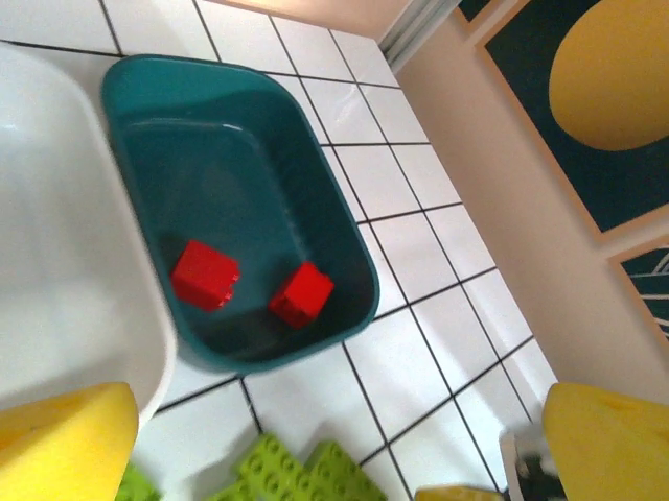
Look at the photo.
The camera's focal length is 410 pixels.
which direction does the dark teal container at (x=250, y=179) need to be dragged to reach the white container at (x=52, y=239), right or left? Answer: left
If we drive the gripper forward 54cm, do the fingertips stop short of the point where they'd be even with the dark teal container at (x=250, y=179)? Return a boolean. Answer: false
